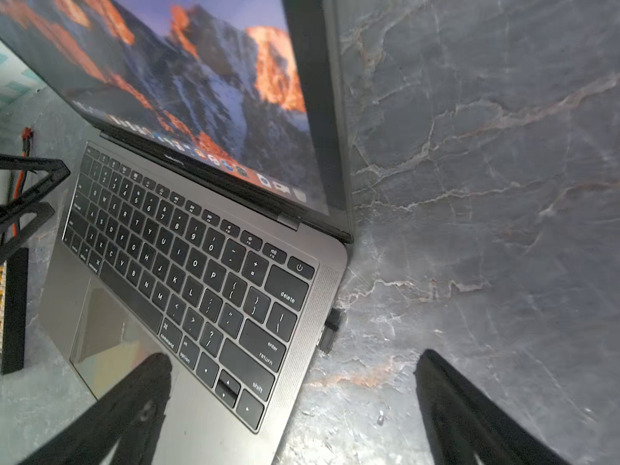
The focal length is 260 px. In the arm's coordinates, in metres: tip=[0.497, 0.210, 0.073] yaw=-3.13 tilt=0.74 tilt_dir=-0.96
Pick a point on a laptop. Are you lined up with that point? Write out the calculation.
Laptop: pixel (199, 260)
Spot straight below the gripper: (337, 338)
Gap right in the picture ~ -0.102 m
Gap up in the picture ~ 0.038 m
Picture right, in the arm's axes = (cos(yaw), sin(yaw)) = (cos(-3.13), sin(-3.13)) = (-1.000, -0.012)
Picture up, in the arm's axes = (-sin(yaw), cos(yaw)) = (0.012, -1.000)
Move = gap right * picture right + gap up * picture up = -0.102 * (-1.000, -0.012) + 0.038 * (0.012, -1.000) = (0.102, -0.037) m
Goal = tip + move = (0.497, 0.210) + (0.102, -0.037) = (0.599, 0.173) m
Distance to move = sqrt(0.102**2 + (-0.037)**2) = 0.109 m
Lined up (within 0.02 m)? 0.109 >= 0.02, so no
